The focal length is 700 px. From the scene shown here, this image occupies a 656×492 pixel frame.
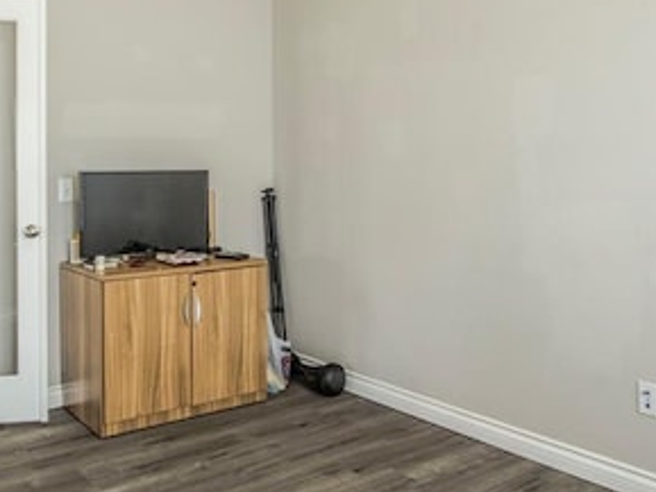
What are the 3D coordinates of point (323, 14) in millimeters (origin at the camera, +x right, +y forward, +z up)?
(-33, 4110, 1396)

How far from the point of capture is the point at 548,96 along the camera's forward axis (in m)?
3.05

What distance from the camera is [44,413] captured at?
3589 mm

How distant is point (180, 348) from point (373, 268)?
1.14m

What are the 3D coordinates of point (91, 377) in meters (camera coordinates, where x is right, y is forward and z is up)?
(-1.16, 3.45, -0.63)

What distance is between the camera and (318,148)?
4.24m

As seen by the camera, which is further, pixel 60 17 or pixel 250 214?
pixel 250 214

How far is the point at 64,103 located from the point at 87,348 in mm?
1330

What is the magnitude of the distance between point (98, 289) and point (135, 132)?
108 centimetres

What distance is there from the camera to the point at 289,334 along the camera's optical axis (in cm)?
461

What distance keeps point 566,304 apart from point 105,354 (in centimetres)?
208

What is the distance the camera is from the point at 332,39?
406 centimetres

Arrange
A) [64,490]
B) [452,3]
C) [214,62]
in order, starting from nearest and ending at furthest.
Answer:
[64,490] → [452,3] → [214,62]

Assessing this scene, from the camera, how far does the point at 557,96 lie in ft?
9.89

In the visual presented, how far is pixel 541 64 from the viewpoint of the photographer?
305 cm

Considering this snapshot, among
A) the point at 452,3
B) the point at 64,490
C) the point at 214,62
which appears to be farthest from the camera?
the point at 214,62

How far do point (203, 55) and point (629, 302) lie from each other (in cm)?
273

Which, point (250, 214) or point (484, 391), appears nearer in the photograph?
point (484, 391)

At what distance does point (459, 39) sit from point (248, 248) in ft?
6.34

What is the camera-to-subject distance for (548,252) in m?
3.13

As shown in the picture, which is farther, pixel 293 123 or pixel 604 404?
pixel 293 123

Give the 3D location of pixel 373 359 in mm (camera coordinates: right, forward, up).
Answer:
(235, 4039, -612)

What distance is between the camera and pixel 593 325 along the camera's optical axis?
3.02 m
